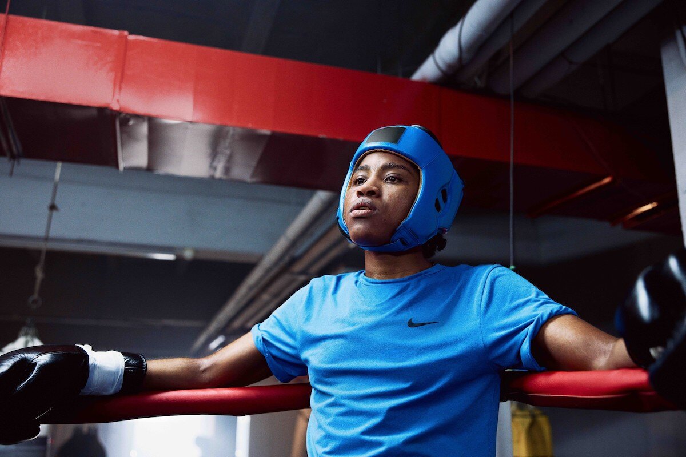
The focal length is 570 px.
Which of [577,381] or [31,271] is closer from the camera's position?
[577,381]

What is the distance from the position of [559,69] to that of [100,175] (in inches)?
163

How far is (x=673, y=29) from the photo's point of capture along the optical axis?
103 inches

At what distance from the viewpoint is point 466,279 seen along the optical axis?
113cm

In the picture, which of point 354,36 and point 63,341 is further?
point 63,341

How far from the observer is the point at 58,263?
806cm

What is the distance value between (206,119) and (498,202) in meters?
1.89

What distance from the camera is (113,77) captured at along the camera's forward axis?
7.97 feet

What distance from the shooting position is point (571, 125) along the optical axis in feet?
10.2

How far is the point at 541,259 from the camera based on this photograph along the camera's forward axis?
6188 millimetres

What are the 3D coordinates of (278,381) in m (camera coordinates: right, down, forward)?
(-0.15, 0.35, 1.29)

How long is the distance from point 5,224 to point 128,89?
126 inches

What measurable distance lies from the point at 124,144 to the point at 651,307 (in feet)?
8.36

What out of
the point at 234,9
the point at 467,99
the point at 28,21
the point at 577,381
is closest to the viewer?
the point at 577,381

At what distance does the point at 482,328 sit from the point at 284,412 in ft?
1.82

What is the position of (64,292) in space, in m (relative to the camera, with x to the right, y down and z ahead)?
(-4.07, 0.93, 8.31)

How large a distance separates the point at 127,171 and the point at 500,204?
3578 mm

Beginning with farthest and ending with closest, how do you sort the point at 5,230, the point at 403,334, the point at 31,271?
the point at 31,271 → the point at 5,230 → the point at 403,334

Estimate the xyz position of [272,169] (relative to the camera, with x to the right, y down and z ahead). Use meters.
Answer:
(-0.38, -0.31, 3.05)

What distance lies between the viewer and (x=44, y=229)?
4.98 m

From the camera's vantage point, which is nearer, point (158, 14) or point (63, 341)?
point (158, 14)

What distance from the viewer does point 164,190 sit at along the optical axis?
550cm

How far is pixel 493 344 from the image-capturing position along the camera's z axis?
0.99 metres
